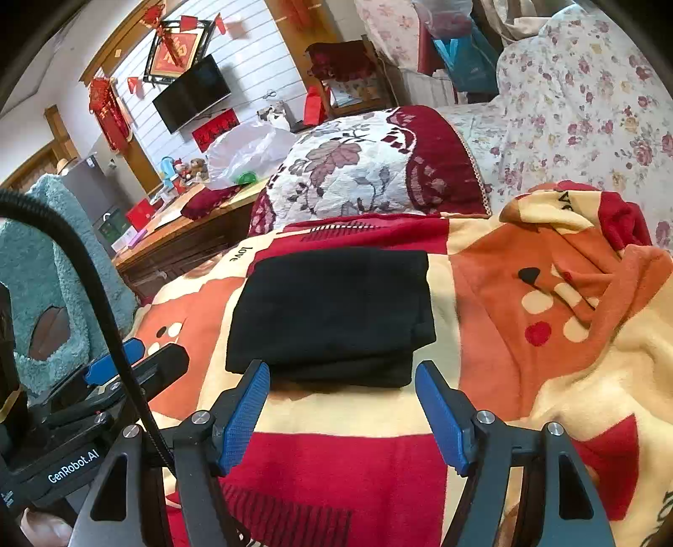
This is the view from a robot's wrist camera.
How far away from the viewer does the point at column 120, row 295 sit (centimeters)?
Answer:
46 cm
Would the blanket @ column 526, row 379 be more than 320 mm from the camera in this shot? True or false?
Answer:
false
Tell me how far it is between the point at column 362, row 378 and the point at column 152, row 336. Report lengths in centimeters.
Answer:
45 cm
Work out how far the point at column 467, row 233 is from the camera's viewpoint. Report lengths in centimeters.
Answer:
34 cm
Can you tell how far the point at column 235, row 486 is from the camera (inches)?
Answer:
8 in
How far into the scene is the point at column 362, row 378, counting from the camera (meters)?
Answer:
0.23 m
